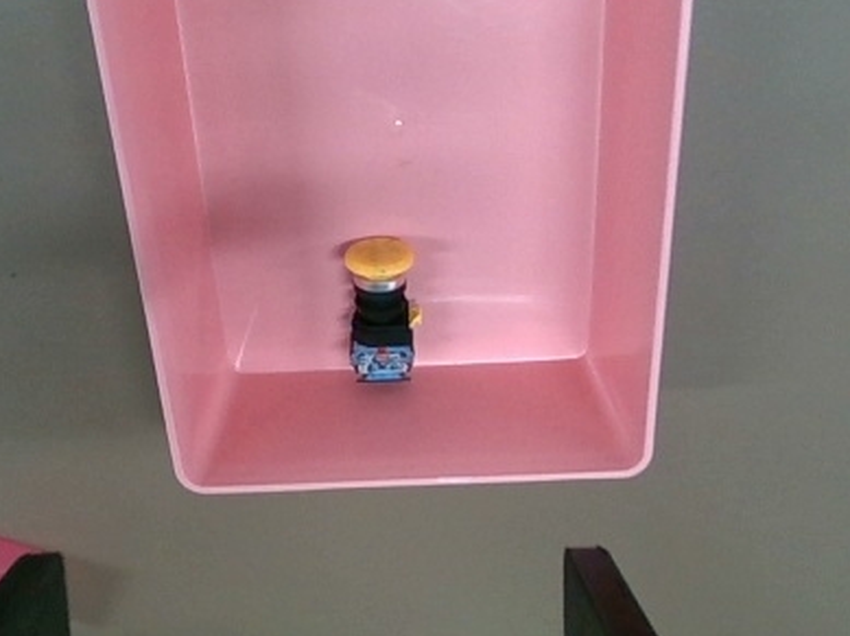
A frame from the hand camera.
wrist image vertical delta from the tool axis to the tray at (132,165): up by 7cm
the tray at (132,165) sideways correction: left by 10cm
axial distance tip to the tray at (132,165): 23cm
